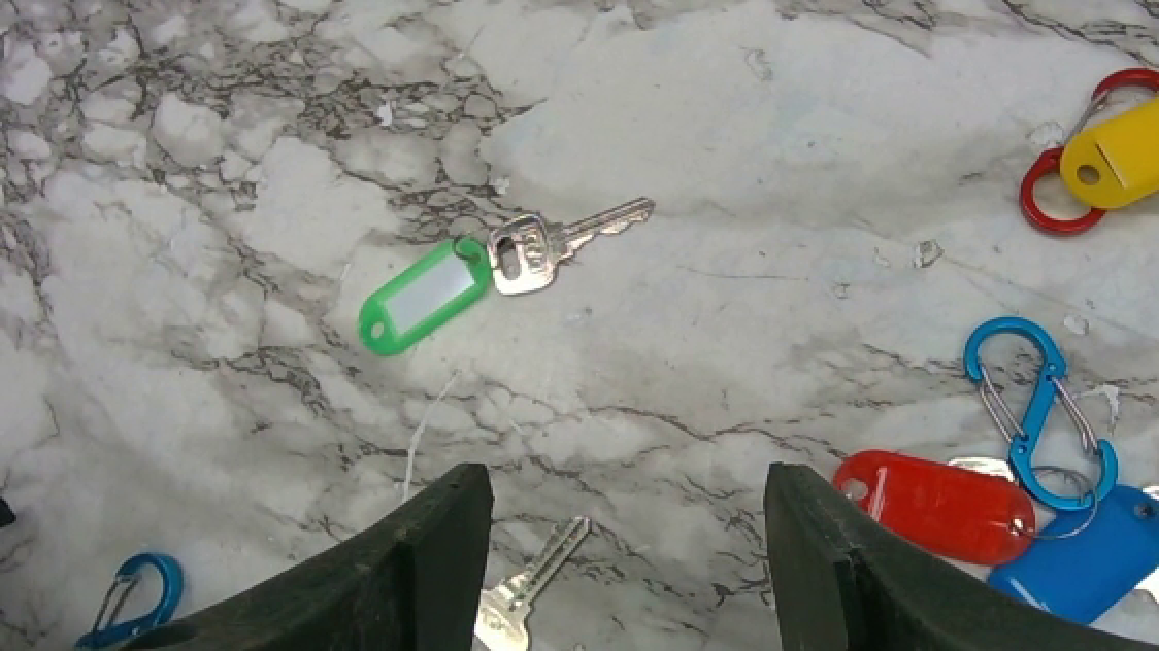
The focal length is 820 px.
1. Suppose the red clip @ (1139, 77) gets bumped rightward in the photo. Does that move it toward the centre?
No
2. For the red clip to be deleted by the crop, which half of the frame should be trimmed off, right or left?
Right
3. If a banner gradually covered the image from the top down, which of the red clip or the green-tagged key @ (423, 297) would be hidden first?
The red clip
